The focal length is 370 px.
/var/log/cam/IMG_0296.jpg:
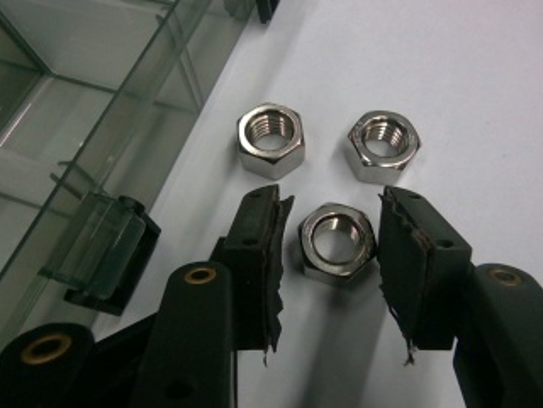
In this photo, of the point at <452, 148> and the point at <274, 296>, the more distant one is the point at <452, 148>.
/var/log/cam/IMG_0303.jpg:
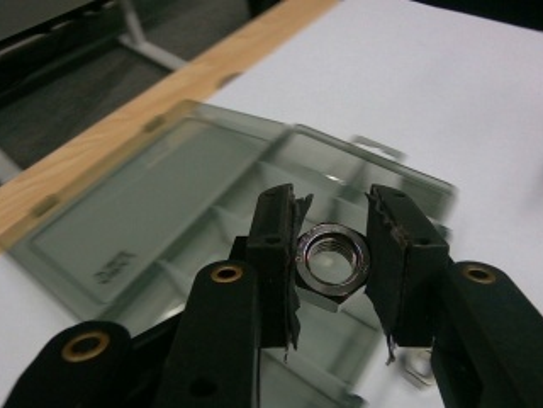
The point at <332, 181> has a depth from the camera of 0.29 m.
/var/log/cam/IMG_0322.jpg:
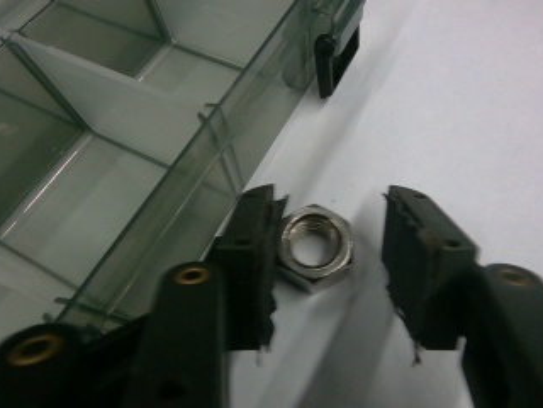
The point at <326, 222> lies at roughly 0.10 m from the camera.
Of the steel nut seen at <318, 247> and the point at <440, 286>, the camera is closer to the point at <440, 286>.
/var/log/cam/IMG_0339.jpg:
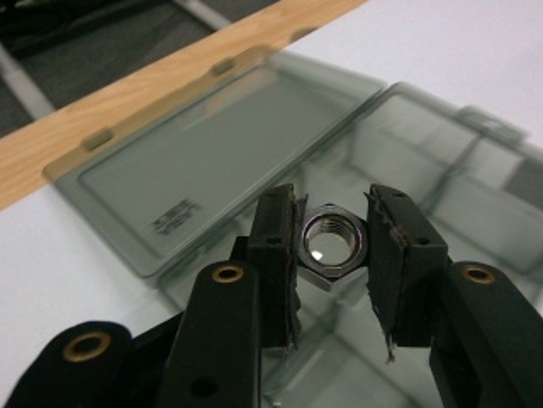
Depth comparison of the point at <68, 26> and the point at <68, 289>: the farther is the point at <68, 26>.
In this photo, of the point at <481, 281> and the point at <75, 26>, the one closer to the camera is the point at <481, 281>.
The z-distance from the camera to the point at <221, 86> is 0.30 m.
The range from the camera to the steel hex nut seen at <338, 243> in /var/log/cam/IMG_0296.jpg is 0.11 m.
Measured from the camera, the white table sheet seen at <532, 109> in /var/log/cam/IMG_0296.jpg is 0.13 m away.
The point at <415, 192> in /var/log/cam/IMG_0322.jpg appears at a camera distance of 0.09 m.
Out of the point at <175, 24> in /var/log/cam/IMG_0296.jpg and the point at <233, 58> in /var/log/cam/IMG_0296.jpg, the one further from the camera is the point at <233, 58> in /var/log/cam/IMG_0296.jpg.
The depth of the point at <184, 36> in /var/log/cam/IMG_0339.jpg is 1.59 m.
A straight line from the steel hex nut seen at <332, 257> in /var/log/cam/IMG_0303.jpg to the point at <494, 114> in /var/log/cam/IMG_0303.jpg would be 0.33 m long.
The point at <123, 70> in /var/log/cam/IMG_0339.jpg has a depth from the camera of 1.46 m.
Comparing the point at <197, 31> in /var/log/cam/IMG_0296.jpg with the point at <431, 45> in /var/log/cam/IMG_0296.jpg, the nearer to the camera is the point at <197, 31> in /var/log/cam/IMG_0296.jpg.
